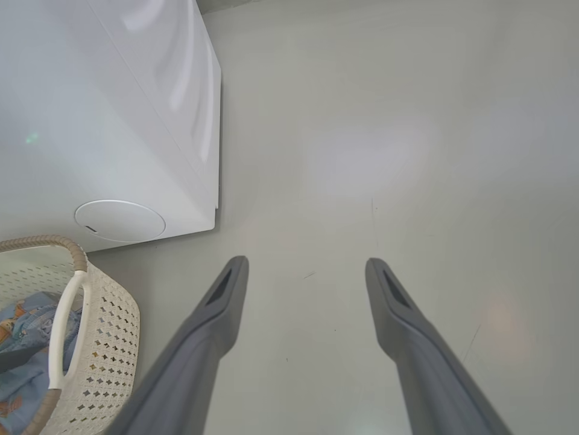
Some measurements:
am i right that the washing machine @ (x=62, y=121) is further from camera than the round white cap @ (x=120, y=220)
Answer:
no
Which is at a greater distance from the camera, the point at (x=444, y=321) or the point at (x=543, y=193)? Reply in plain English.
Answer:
In this photo, of the point at (x=444, y=321) and the point at (x=543, y=193), the more distant one is the point at (x=543, y=193).
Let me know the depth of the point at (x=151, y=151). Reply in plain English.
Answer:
From the lens, the point at (x=151, y=151) is about 0.302 metres away.
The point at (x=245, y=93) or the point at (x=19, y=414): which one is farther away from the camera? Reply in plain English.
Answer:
Between the point at (x=245, y=93) and the point at (x=19, y=414), the more distant from the lens is the point at (x=245, y=93).
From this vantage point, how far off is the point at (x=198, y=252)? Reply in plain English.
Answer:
In camera coordinates, the point at (x=198, y=252) has a depth of 0.449 metres.
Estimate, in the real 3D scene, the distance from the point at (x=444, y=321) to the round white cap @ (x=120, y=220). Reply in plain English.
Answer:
A string stretched from the point at (x=444, y=321) to the round white cap @ (x=120, y=220) would measure 0.419 metres.
